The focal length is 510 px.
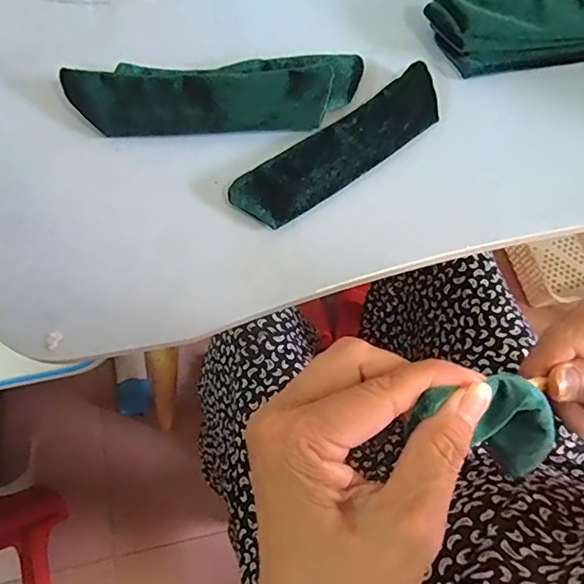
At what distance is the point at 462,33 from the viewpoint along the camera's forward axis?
372 mm

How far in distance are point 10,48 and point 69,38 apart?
41mm

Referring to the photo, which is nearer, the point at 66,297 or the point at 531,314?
the point at 66,297

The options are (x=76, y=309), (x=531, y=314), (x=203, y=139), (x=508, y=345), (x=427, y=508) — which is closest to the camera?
(x=427, y=508)

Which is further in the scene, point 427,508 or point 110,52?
point 110,52

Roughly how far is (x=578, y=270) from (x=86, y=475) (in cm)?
102.3

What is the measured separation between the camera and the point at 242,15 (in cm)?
39.3

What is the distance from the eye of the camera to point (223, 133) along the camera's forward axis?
1.155 ft

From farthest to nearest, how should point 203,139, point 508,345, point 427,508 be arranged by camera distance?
point 508,345 > point 203,139 > point 427,508

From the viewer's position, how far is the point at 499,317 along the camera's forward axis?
1.783 feet

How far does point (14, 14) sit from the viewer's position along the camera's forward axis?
0.375 meters

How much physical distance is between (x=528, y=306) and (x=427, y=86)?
78.7 cm

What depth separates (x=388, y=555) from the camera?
0.563 ft

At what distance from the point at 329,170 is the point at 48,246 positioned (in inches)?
7.47

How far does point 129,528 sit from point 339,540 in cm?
86.4

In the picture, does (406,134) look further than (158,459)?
No

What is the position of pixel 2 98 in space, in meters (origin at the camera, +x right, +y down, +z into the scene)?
(-0.198, -0.133, 0.352)

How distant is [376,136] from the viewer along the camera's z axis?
0.360 m

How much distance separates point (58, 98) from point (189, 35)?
10.8cm

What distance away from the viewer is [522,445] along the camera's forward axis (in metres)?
0.273

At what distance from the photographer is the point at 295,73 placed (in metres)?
0.353

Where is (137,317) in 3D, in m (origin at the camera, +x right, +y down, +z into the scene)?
(-0.096, 0.016, 0.318)

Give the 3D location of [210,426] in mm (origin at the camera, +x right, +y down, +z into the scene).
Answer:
(-103, 170, 649)
